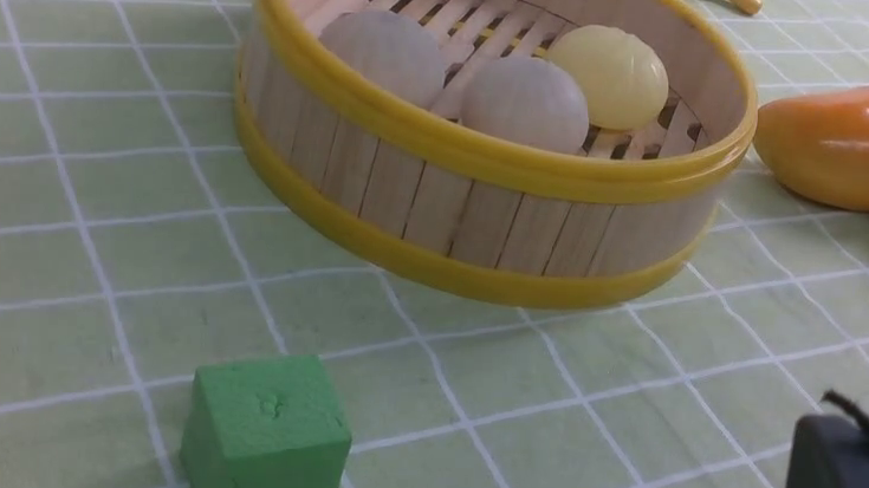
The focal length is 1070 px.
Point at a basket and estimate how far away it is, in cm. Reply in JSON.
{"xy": [507, 222], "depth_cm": 37.8}
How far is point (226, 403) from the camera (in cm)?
28.2
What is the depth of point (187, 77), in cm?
45.6
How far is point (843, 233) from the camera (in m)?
0.514
